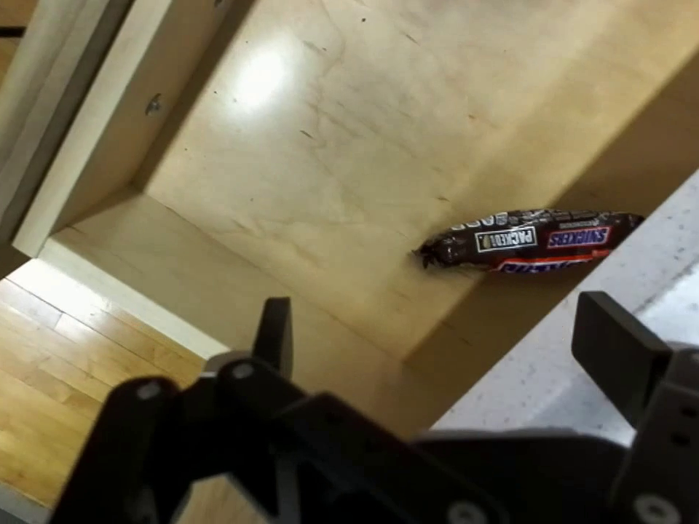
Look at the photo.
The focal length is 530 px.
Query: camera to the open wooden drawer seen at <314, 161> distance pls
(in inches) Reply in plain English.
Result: The z-distance from the camera to the open wooden drawer seen at <314, 161> is 12.0in.
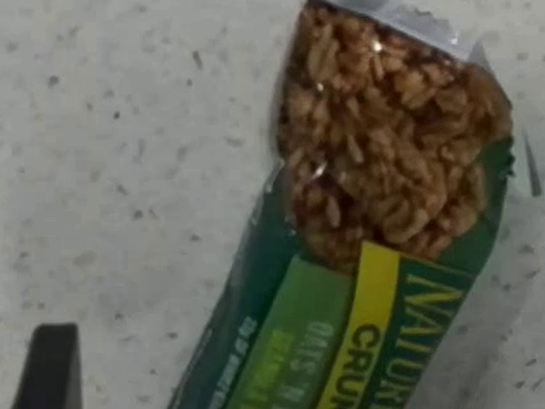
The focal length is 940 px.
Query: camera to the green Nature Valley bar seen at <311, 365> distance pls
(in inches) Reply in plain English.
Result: The z-distance from the camera to the green Nature Valley bar seen at <311, 365> is 6.9in.
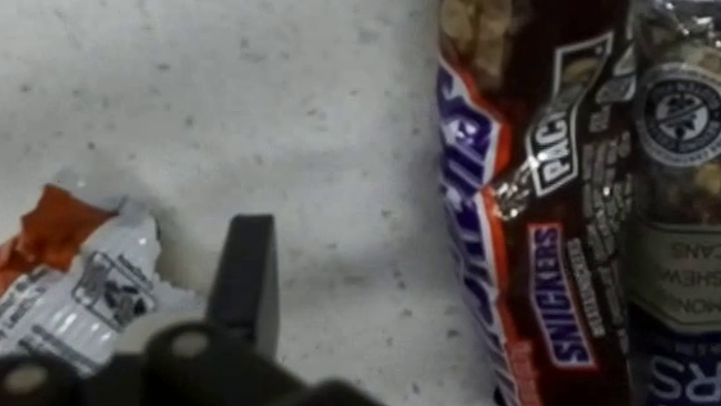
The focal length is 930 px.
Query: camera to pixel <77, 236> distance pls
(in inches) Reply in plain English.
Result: The z-distance from the camera to pixel <77, 236> is 7.2in.
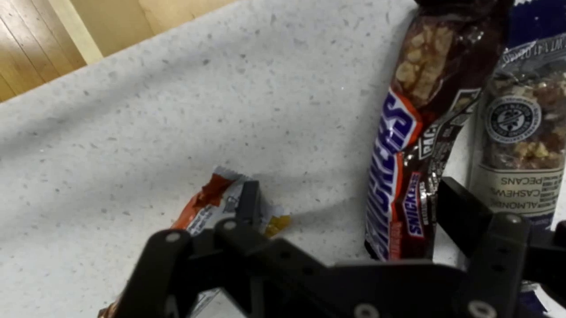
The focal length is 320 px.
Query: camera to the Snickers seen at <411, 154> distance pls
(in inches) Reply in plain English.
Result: The z-distance from the camera to the Snickers seen at <411, 154> is 5.0in.
